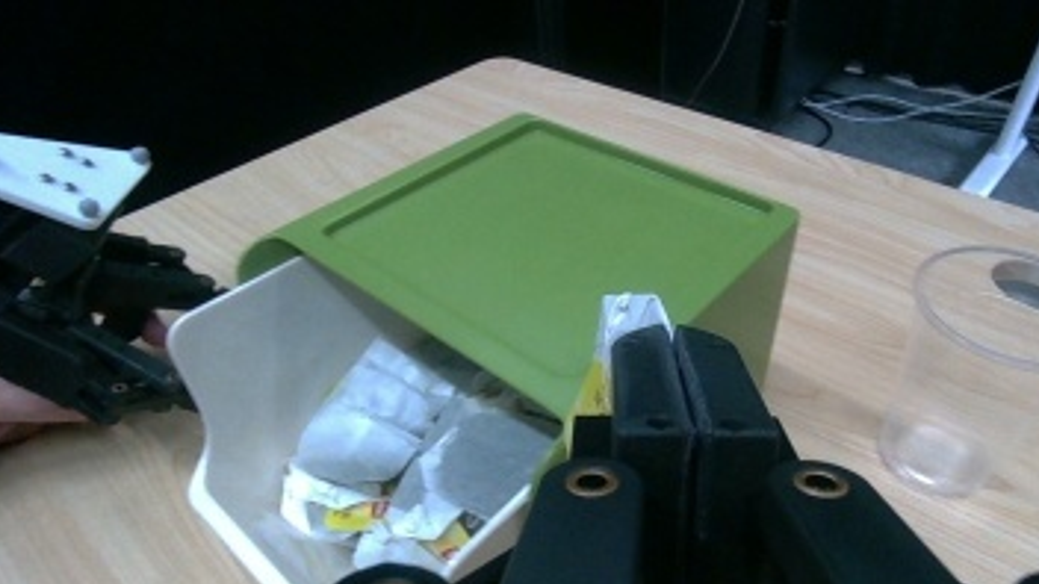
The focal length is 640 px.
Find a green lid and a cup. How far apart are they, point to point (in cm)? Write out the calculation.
Green lid: pixel (538, 219), depth ~ 22.7 cm
Cup: pixel (1016, 328), depth ~ 26.5 cm
Gap in the image plane ~ 19.8 cm
Depth gap = 26.5 - 22.7 = 3.8 cm
Distance = sqrt(gap in the image plane**2 + depth gap**2) = sqrt(19.8**2 + 3.8**2) = 20.2 cm
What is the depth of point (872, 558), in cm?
5.9
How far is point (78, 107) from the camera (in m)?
0.797
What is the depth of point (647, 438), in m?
0.078
